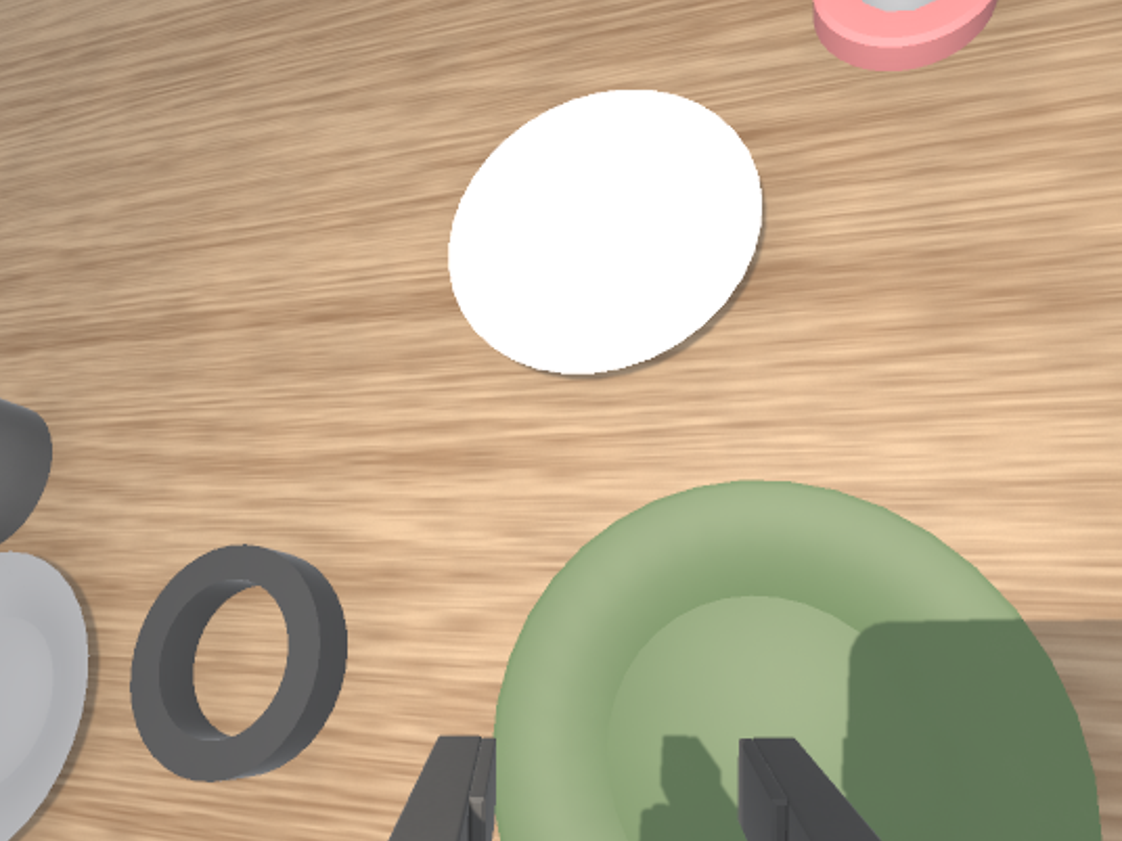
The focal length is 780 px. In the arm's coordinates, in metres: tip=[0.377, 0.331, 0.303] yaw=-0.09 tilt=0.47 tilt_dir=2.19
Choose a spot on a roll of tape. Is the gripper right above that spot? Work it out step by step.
Roll of tape: at (178, 643)
Going straight down, the gripper lands at: (748, 724)
Error right in the image ≈ -0.287 m
Error up in the image ≈ 0.033 m
Image right, in the arm's axes = (cos(yaw), sin(yaw)) = (cos(-0.09), sin(-0.09)) = (0.996, -0.090)
Image up, in the arm's axes = (-sin(yaw), cos(yaw)) = (0.090, 0.996)
Move = error right × image right + error up × image up = -0.287 × (0.996, -0.090) + 0.033 × (0.090, 0.996) = (-0.283, 0.059) m
Target = tip + move = (0.377, 0.331) + (-0.283, 0.059) = (0.094, 0.390) m
Length of the move = √((-0.283)² + 0.059²) = 0.289 m
Lined up (within 0.02 m)? 0.289 ≥ 0.02, so no
